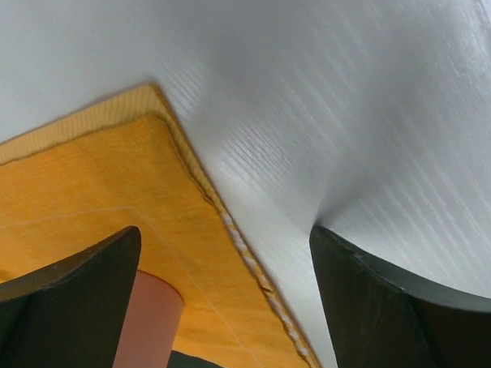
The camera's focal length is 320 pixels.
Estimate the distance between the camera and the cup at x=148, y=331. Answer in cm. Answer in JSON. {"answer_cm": 19.4}
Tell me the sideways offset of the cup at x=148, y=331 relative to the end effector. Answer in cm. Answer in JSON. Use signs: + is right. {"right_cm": -4.8}
